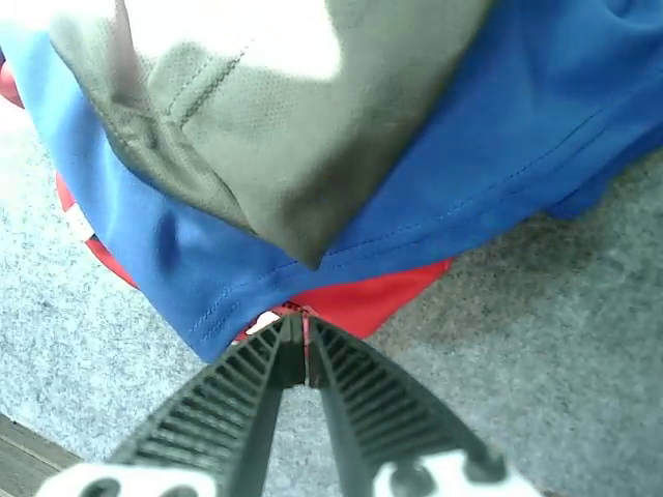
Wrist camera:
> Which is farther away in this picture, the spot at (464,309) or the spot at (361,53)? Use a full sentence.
Comparing how far the spot at (464,309) and the spot at (361,53) are from the camera, the farther is the spot at (464,309).
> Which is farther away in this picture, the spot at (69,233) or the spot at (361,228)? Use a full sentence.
Comparing how far the spot at (69,233) and the spot at (361,228) are from the camera, the farther is the spot at (69,233).
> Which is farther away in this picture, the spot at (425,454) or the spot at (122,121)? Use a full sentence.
Comparing how far the spot at (425,454) and the spot at (122,121) are from the camera, the farther is the spot at (122,121).
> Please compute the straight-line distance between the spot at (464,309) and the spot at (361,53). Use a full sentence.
The real-world distance between the spot at (464,309) and the spot at (361,53) is approximately 12.6 centimetres.
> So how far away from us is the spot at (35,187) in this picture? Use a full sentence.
The spot at (35,187) appears at a camera distance of 27.5 centimetres.
